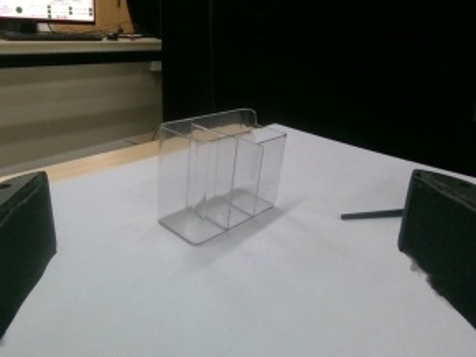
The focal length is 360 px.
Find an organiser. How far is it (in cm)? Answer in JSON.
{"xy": [221, 152], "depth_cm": 30.2}
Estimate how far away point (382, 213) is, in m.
0.389
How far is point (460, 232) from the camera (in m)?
0.072
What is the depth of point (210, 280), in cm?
28.1
